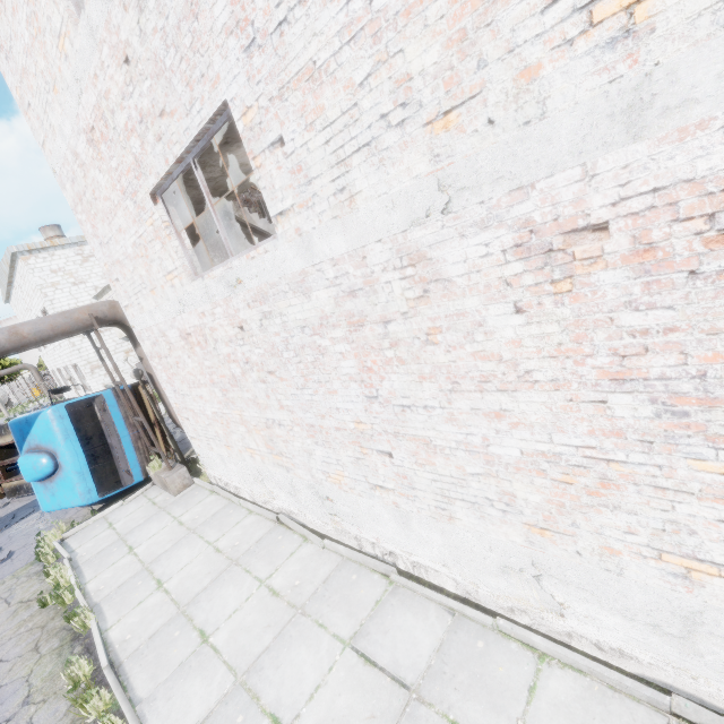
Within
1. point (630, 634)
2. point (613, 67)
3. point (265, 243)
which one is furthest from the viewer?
point (265, 243)

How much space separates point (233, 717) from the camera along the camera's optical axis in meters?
4.11

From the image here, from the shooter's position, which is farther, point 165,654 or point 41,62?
point 41,62

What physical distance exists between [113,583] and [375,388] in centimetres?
718

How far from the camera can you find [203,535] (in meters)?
7.67

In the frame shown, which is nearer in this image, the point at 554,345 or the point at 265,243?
the point at 554,345

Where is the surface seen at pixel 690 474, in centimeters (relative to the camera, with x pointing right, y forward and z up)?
(216, 238, -74)

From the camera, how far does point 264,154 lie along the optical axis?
363cm

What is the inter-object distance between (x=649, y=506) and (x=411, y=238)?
269 cm

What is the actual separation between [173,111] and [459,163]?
12.3 ft

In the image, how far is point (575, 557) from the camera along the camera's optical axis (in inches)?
127

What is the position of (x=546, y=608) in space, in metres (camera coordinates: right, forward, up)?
(1.90, 3.72, -2.53)

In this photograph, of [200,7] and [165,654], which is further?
[165,654]

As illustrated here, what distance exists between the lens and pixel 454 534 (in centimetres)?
418

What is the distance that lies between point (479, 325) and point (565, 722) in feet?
11.8

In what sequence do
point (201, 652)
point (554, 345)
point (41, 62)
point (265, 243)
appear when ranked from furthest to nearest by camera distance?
point (41, 62) → point (201, 652) → point (265, 243) → point (554, 345)

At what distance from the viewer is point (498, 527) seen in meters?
3.69

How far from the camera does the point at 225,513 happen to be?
821 centimetres

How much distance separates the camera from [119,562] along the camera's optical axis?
7727 millimetres

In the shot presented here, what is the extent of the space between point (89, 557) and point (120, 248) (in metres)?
6.99

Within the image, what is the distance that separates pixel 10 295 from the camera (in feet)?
103

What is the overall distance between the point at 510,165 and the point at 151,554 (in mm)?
9247

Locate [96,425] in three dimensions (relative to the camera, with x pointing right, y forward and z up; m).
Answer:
(-8.02, 10.95, -1.93)
